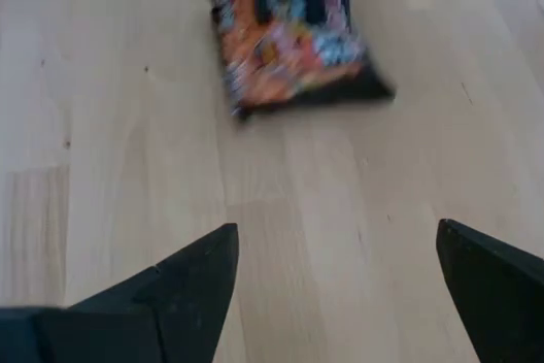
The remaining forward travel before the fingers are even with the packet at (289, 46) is 173 mm.
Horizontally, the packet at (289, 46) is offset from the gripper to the left.
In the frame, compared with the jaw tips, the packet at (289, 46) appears higher.
